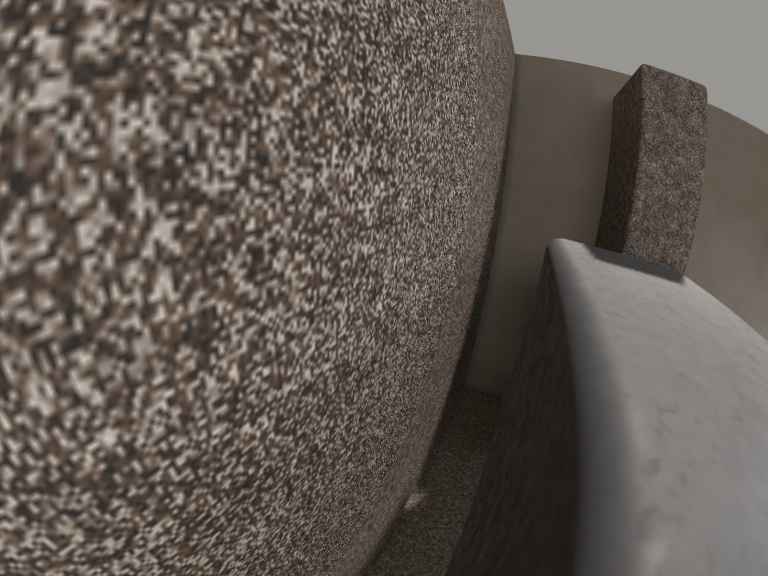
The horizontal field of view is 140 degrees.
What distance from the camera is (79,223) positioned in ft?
0.304

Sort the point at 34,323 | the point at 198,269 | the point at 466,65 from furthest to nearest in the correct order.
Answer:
the point at 466,65
the point at 198,269
the point at 34,323

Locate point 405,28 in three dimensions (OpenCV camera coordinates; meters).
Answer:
(0.027, -0.326, 0.300)

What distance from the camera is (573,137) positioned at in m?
1.485

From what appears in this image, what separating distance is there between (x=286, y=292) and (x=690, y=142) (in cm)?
155.9

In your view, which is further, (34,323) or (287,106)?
(287,106)

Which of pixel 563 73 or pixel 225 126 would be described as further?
pixel 563 73

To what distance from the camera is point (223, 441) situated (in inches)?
8.14

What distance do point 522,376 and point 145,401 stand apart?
0.951 m

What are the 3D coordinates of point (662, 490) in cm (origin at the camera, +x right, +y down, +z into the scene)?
(19.8, 14.4, 12.5)

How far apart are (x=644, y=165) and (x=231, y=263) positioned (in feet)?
4.715

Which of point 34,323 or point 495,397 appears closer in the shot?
point 34,323

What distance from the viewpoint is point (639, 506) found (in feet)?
0.408

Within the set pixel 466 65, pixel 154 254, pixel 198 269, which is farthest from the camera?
pixel 466 65

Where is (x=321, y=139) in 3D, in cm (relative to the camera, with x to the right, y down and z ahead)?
(-5.2, -12.3, 23.7)

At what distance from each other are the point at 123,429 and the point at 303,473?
0.856 ft

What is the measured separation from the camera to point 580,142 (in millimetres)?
1475

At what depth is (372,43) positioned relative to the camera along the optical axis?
0.254 meters

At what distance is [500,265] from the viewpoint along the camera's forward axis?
6.365 ft

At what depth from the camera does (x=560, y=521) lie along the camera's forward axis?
0.583ft

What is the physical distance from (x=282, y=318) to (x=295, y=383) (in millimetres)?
76

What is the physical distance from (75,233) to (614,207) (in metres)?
1.754

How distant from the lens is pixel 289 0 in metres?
0.151
